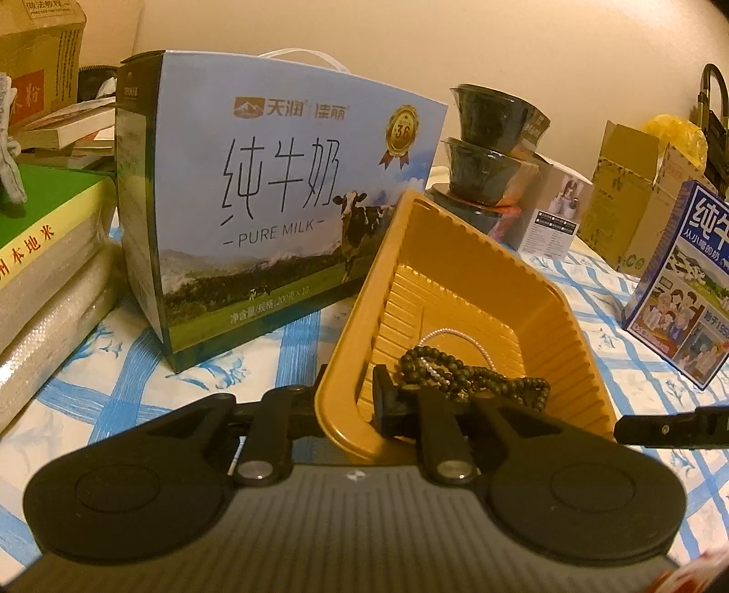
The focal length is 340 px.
the depth at the surface at (x=532, y=82)?
A. 18.1 cm B. 92.1 cm C. 53.5 cm D. 31.1 cm
B. 92.1 cm

Which sits further from the lens, the rectangular gold plastic tray at (x=456, y=256) or the glossy pale-blue cardboard milk carton at (x=274, y=205)?
A. the rectangular gold plastic tray B. the glossy pale-blue cardboard milk carton
A. the rectangular gold plastic tray

Distance of the surface at (x=316, y=15) from the lens?
A. 17.5 cm B. 8.2 cm C. 37.5 cm D. 80.4 cm
D. 80.4 cm

Report the point-to-point distance between the rectangular gold plastic tray at (x=456, y=256) and the surface at (x=532, y=82).
A. 181.1 cm B. 309.0 cm C. 106.1 cm D. 527.4 cm
C. 106.1 cm

Which one's further back, the surface at (x=541, y=466) or the surface at (x=156, y=111)?
A. the surface at (x=156, y=111) B. the surface at (x=541, y=466)
A. the surface at (x=156, y=111)

